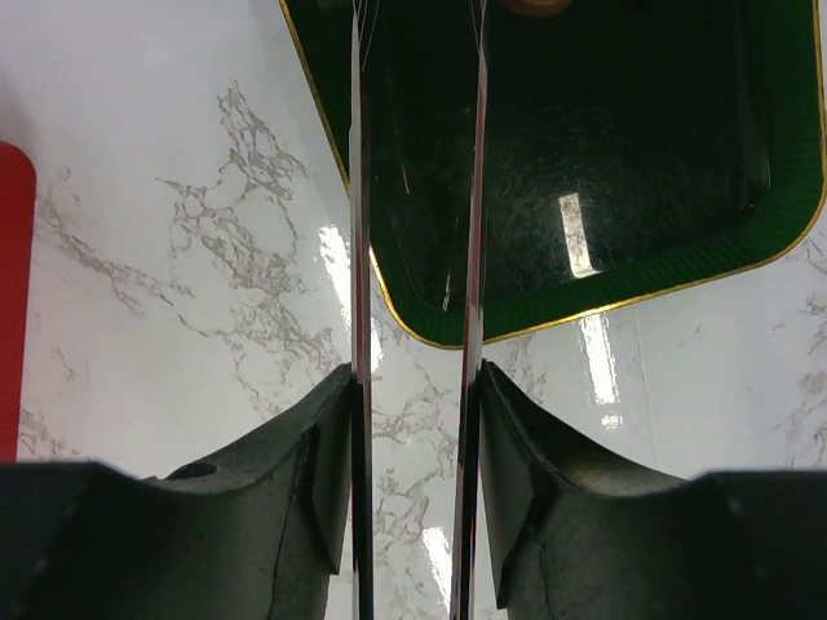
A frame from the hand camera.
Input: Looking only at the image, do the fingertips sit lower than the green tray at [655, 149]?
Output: yes
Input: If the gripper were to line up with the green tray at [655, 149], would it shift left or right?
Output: right
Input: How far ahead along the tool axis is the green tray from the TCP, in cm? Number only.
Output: 10.9
